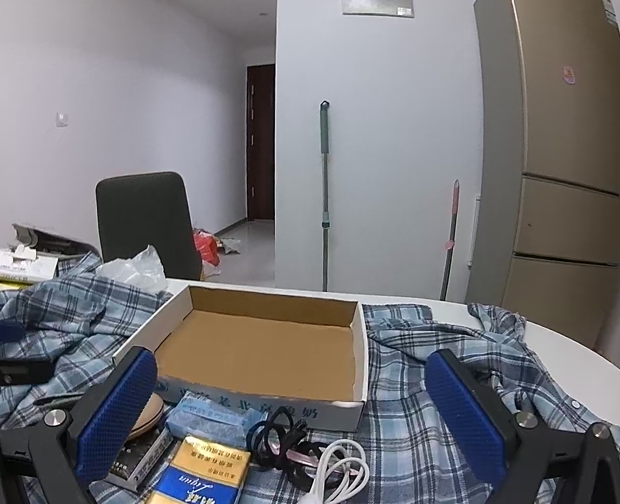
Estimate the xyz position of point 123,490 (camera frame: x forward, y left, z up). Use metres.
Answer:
(0.157, 0.136, -0.179)

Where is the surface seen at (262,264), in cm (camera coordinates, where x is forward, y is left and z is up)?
(284.9, 42.8, -11.2)

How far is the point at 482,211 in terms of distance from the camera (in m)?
1.25

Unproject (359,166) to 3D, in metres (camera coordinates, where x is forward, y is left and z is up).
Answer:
(1.376, -0.224, 0.378)

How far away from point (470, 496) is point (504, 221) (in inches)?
40.31

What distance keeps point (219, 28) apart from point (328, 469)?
13.044 feet

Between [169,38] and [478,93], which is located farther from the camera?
[169,38]

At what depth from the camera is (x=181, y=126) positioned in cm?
261.4

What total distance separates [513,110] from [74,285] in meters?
1.23

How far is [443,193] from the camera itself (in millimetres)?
1332

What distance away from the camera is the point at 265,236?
3709mm

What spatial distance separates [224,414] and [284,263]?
4.448ft

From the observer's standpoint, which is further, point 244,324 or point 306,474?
point 244,324

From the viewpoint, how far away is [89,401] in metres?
0.07

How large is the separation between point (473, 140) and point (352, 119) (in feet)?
1.82

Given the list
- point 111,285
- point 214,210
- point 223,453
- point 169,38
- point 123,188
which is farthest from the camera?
point 214,210

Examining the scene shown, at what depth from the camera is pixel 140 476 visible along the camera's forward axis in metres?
0.17

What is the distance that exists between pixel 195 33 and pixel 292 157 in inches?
90.93

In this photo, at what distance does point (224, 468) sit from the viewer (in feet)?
0.60

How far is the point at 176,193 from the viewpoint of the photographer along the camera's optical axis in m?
1.09

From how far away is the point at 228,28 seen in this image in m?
2.94

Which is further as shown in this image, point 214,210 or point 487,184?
point 214,210

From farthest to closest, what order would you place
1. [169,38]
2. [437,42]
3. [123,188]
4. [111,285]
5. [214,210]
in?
[214,210] → [169,38] → [437,42] → [123,188] → [111,285]
